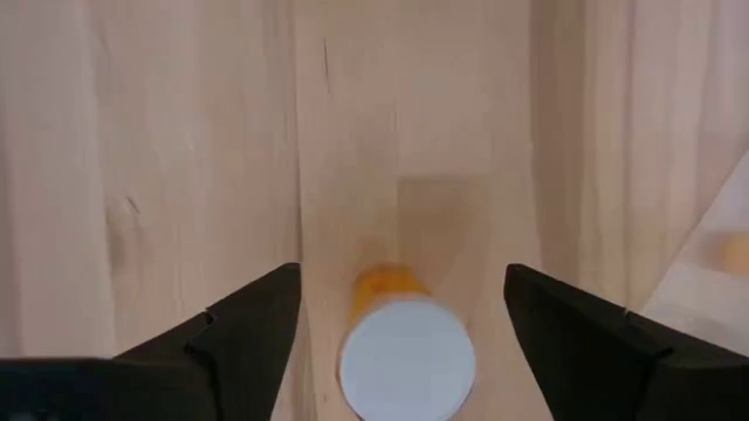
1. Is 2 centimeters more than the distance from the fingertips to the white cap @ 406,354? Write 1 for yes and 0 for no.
0
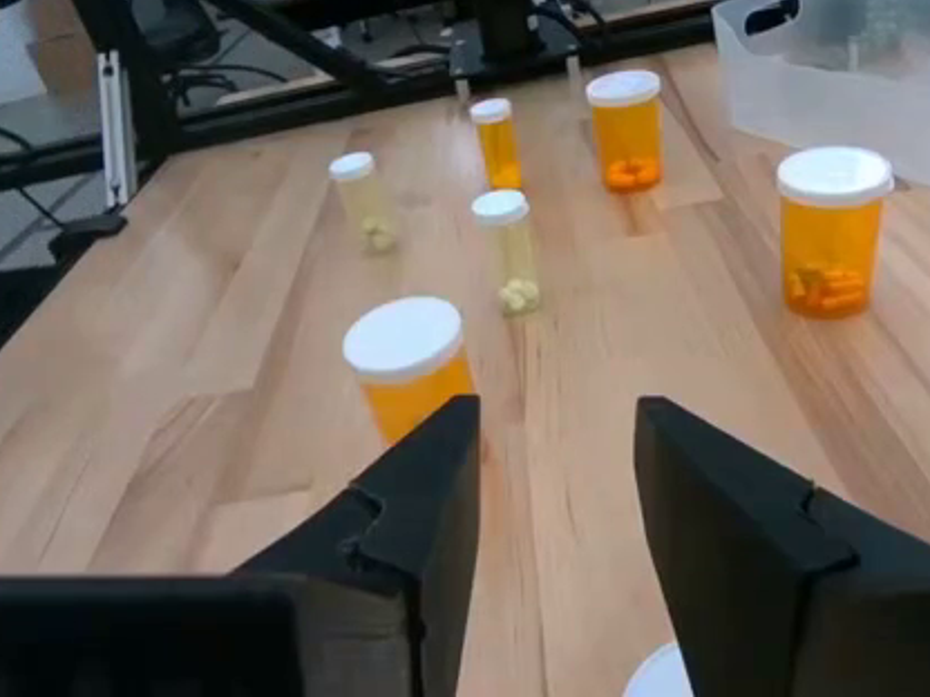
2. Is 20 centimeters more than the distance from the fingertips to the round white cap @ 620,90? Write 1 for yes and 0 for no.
0
